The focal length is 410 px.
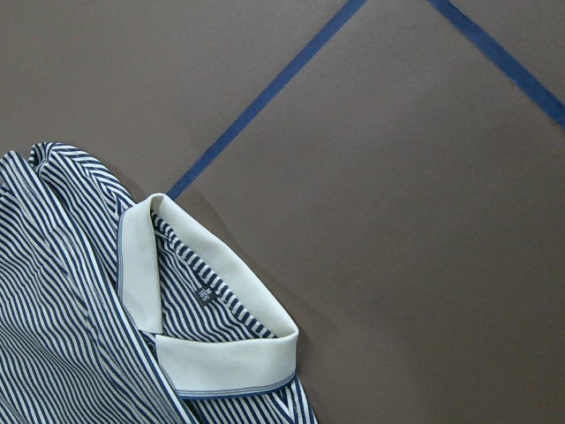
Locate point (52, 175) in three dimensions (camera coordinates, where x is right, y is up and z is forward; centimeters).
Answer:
(-21.4, 3.3, 37.8)

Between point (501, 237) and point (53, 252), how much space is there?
0.36 metres

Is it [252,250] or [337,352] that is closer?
[337,352]

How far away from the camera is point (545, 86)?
0.24 m

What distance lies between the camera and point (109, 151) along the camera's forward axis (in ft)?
1.20

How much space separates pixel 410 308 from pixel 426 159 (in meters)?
0.10

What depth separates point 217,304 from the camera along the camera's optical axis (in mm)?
318

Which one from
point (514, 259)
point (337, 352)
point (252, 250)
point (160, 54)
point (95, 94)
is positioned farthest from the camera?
point (95, 94)

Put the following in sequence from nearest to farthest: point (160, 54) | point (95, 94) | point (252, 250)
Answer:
point (252, 250) → point (160, 54) → point (95, 94)

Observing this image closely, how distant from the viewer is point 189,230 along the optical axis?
12.74 inches

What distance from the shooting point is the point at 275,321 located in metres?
0.30

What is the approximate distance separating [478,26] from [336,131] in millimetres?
109

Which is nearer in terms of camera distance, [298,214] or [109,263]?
[298,214]

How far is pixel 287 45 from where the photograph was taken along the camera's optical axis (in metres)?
0.30

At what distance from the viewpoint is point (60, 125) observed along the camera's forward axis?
388mm

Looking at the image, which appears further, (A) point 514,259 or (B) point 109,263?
(B) point 109,263

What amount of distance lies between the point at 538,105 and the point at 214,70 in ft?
0.75

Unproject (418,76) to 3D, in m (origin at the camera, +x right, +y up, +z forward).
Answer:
(0.089, 0.089, 0.269)

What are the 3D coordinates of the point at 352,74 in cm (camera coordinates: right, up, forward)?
(4.8, 9.5, 28.5)

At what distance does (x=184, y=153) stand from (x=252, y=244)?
9.6cm

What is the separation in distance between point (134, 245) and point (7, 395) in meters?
0.23

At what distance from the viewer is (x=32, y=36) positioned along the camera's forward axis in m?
0.41

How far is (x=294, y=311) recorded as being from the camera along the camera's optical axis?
11.91 inches
